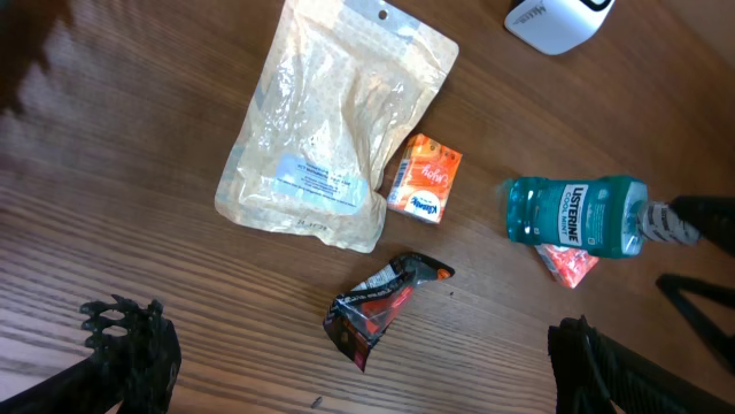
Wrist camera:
[request] In this image, is the bottle less than 76 centimetres from the tips of the fingers?
(A) Yes (B) No
[reply] (A)
[request] Check whether the white pouch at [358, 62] sits less than 20 centimetres away from the jaw tips.
(A) No (B) Yes
[reply] (A)
[request] Relative to my fingertips, how far to the side is the white barcode scanner?
(A) right 20 centimetres (B) left 20 centimetres
[reply] (A)
[request] How far ahead of your fingertips is the white barcode scanner, counting only the way the gripper faces?
(A) 23 centimetres (B) 36 centimetres
[reply] (B)
[request] vertical distance from gripper axis to the white barcode scanner (gripper frame)?
(A) down 7 centimetres (B) up 7 centimetres
[reply] (B)
